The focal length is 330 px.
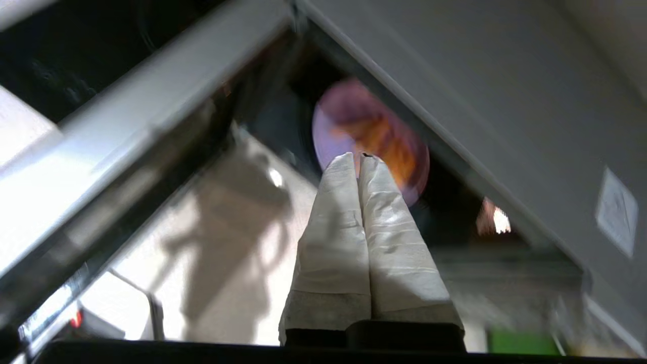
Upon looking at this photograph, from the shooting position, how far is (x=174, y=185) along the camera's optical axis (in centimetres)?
43.3

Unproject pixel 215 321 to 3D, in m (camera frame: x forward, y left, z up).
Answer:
(0.416, 0.143, -0.178)

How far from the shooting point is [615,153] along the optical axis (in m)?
0.375

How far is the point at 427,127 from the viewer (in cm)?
26.6

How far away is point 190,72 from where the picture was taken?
7.43 inches

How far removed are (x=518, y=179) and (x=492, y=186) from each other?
0.035m

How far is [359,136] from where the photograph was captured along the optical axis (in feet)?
1.557

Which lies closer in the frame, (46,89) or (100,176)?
(100,176)

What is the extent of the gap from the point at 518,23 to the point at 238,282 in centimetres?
46.7

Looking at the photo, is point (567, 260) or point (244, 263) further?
point (244, 263)

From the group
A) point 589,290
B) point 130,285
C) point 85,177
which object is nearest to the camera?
point 85,177

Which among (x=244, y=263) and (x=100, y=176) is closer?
(x=100, y=176)

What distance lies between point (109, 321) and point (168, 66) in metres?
0.357

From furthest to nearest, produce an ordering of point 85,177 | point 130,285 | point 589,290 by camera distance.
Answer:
point 130,285
point 589,290
point 85,177

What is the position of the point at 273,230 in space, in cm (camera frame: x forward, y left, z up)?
(47.1, 7.5, -6.7)

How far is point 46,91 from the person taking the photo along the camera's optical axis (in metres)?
0.403

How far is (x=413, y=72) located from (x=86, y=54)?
0.434 metres

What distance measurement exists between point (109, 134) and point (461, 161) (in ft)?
0.825

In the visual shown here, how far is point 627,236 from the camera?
0.340m

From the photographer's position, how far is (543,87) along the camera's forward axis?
0.348m

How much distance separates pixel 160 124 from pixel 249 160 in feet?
0.996

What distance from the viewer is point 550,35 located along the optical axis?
0.384 m

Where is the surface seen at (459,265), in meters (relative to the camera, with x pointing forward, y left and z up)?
(0.392, -0.162, -0.099)
